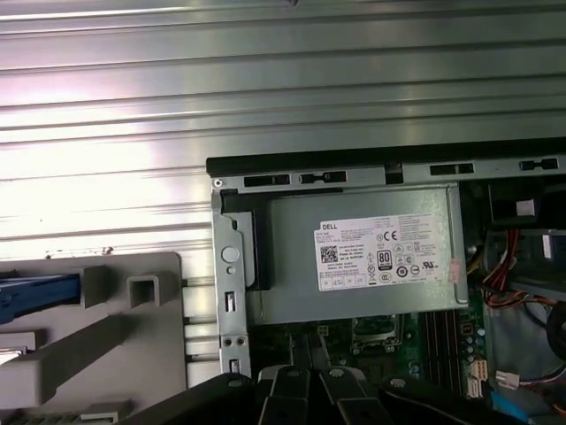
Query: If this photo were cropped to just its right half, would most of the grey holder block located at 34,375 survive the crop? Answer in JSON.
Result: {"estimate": "no"}
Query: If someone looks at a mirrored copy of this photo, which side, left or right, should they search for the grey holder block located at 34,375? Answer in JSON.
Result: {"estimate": "right"}
